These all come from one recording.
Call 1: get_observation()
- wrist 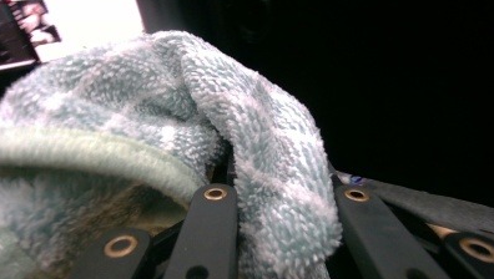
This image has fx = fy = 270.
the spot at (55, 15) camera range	136 centimeters
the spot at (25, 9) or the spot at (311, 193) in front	The spot at (311, 193)
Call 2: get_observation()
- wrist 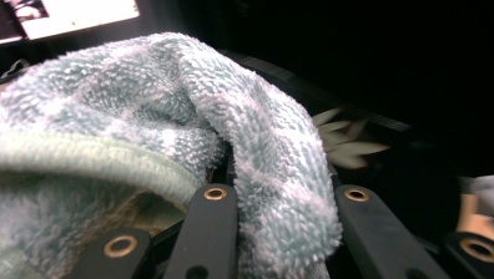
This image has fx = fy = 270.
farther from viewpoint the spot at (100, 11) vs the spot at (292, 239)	The spot at (100, 11)
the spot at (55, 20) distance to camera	137 centimeters
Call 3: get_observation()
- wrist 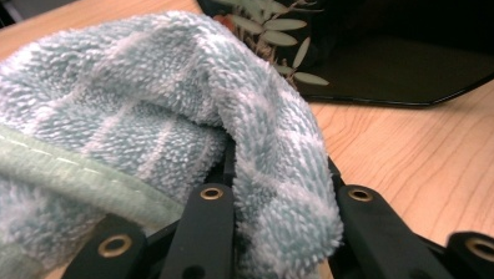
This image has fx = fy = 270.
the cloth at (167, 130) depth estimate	9 centimeters
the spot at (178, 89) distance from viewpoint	8 centimeters
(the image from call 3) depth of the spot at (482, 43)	13 centimeters
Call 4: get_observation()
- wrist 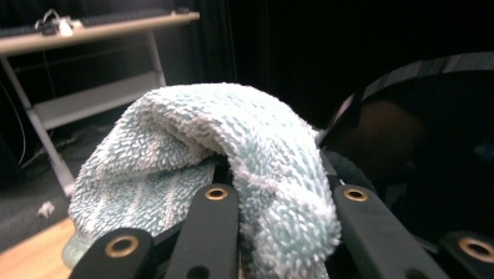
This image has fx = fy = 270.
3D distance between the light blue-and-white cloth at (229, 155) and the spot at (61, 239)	37 centimeters
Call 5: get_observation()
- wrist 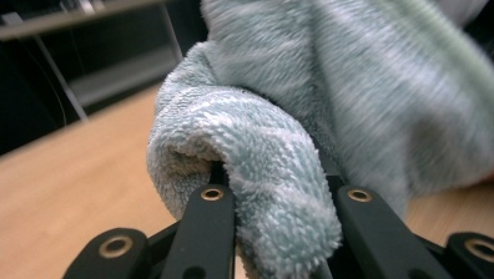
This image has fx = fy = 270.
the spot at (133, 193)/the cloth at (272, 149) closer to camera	The cloth at (272, 149)
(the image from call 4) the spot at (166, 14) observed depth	138 centimeters
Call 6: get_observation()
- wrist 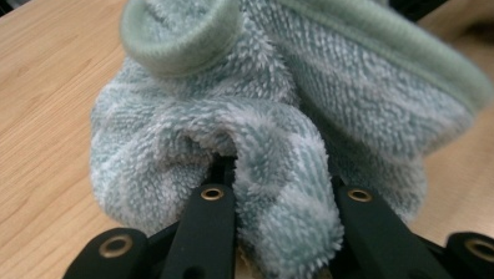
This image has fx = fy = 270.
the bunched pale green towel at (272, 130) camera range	8 centimeters
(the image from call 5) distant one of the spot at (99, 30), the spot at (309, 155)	The spot at (99, 30)
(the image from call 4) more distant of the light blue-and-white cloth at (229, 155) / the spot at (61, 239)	The spot at (61, 239)
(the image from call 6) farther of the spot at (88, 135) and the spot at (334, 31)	The spot at (88, 135)
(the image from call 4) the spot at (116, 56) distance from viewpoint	156 centimeters
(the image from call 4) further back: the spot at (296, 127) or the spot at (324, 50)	The spot at (324, 50)
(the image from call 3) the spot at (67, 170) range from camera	7 centimeters
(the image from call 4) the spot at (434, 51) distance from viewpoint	94 centimeters
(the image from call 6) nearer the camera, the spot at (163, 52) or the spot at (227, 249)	The spot at (227, 249)
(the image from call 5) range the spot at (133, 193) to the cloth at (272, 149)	26 centimeters
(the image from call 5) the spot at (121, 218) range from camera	27 centimeters
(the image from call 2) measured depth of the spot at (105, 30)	154 centimeters
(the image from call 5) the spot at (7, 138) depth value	134 centimeters
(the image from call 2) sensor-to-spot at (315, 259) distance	6 centimeters
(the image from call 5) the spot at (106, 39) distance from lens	162 centimeters
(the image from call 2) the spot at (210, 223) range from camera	6 centimeters
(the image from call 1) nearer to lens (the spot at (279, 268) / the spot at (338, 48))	The spot at (279, 268)
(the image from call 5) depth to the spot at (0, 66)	117 centimeters
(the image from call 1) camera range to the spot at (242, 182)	8 centimeters
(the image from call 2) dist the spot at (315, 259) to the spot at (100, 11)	178 centimeters
